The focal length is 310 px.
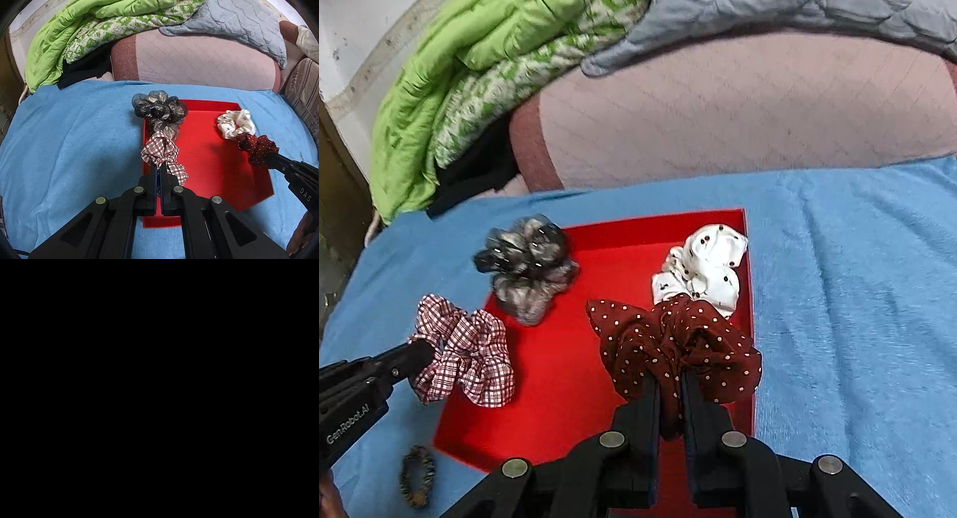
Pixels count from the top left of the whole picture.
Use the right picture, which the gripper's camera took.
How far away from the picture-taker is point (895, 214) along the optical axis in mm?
244

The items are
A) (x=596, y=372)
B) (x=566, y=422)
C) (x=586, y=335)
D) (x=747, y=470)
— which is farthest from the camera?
(x=586, y=335)

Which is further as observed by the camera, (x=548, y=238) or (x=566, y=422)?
(x=548, y=238)

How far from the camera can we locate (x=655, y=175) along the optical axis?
1.414 ft

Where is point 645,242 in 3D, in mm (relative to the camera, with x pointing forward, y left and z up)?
(304, -7, 16)

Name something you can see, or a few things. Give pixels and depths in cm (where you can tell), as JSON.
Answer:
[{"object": "small dark patterned hair tie", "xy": [415, 475]}, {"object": "white dotted scrunchie", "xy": [703, 271], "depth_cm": 19.3}, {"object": "dark red polka-dot scrunchie", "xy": [671, 346], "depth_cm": 11.8}]

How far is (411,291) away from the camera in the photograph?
0.397m

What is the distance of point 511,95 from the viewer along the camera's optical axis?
16.38 inches

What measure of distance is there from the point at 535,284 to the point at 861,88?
17.51 inches

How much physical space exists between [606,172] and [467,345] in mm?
320

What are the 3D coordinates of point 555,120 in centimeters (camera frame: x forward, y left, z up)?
(41.8, 12.2, 20.6)

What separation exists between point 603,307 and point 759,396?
12.2 cm

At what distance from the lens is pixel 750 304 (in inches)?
7.40

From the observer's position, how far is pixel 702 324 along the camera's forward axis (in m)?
0.117

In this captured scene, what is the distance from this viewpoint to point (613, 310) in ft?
0.440

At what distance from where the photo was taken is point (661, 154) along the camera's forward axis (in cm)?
41.0

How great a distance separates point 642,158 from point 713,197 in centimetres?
12.6

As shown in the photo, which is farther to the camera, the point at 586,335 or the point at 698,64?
the point at 698,64
